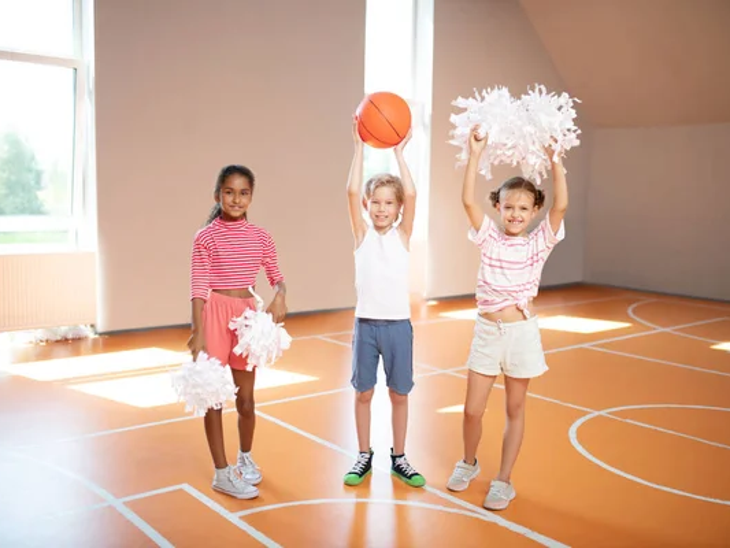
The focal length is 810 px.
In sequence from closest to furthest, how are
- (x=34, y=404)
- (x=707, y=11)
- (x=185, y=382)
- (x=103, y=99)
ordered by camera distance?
(x=185, y=382)
(x=34, y=404)
(x=103, y=99)
(x=707, y=11)

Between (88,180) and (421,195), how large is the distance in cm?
350

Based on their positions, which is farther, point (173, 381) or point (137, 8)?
point (137, 8)

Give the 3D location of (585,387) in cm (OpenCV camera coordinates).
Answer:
(141, 72, 516)

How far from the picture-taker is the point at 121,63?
20.7 ft

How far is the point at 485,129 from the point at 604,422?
6.81ft

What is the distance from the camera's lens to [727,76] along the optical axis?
8.41m

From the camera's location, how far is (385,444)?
3.95 m

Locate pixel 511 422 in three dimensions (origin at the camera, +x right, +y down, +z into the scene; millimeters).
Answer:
(595, 603, 3273)

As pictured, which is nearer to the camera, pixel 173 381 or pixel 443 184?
pixel 173 381

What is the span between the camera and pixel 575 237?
10.2 m

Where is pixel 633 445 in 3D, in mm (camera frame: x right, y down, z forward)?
(1334, 854, 4006)

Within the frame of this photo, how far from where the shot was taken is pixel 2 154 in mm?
6188

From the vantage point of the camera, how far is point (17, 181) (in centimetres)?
628

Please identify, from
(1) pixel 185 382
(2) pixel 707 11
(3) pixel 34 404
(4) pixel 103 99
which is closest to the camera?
(1) pixel 185 382

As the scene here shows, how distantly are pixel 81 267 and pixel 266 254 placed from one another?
3.60m

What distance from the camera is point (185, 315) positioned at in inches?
272

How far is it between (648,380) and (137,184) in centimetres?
415

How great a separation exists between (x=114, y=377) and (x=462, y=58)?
17.2 ft

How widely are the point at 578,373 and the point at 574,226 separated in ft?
16.2

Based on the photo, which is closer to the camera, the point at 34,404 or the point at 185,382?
the point at 185,382

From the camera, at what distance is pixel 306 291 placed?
300 inches

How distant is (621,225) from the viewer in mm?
9924
